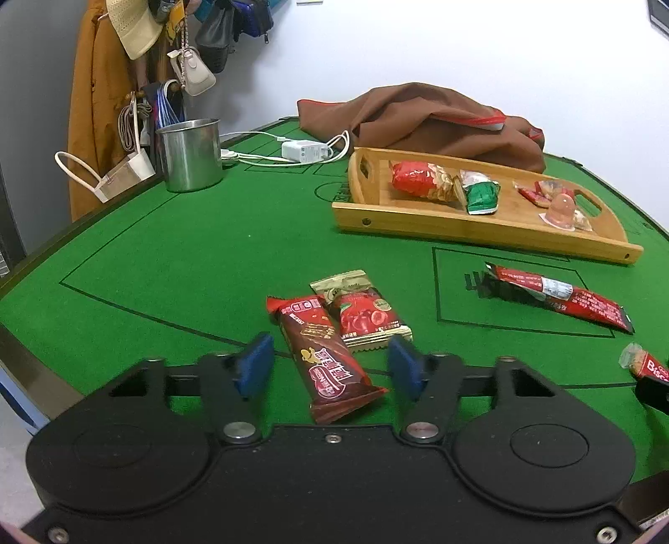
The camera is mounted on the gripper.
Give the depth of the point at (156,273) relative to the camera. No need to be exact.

23 centimeters

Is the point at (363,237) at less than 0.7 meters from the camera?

Yes

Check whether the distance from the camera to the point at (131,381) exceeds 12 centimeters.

No

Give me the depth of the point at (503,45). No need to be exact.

67 centimeters

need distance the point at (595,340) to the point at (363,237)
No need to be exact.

22 centimeters

